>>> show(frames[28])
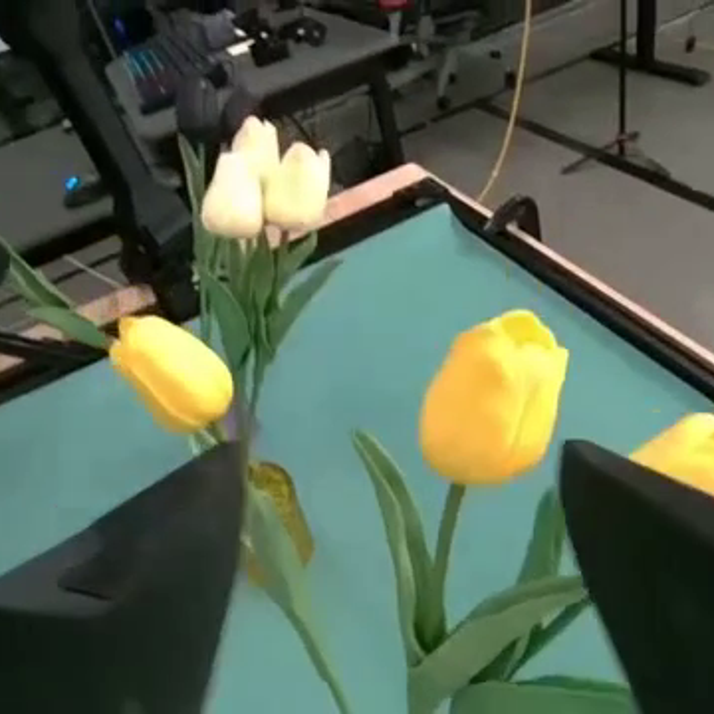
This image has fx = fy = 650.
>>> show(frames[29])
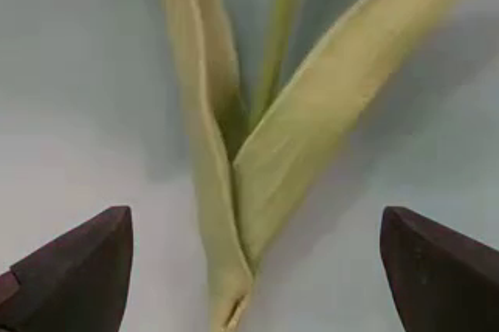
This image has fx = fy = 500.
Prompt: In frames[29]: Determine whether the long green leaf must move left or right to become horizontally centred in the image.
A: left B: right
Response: A

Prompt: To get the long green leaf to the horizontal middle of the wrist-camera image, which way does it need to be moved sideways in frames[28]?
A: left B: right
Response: B

